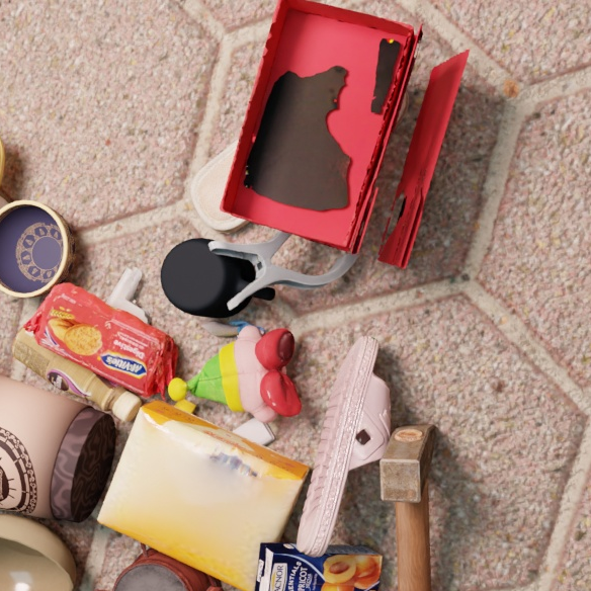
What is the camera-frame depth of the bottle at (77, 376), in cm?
109.1
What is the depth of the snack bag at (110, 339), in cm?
104.6
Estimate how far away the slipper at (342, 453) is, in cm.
95.7
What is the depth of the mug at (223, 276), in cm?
101.5
